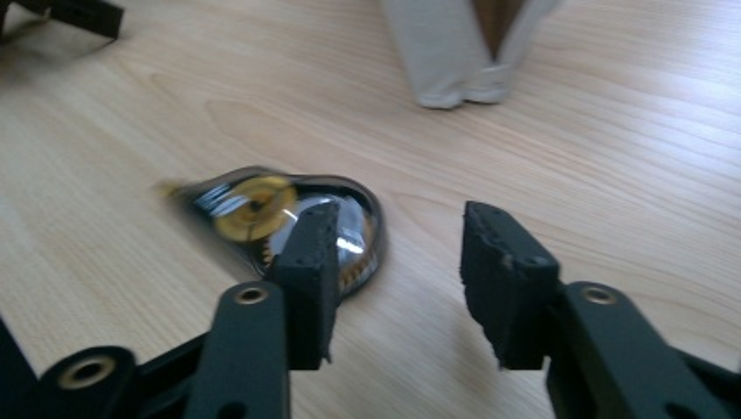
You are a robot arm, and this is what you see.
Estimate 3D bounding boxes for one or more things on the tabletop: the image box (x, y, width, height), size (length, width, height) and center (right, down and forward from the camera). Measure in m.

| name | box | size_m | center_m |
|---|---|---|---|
| black plastic part | [460, 203, 101, 167] | [0.045, 0.016, 0.044] | [0.034, 0.021, 0.104] |

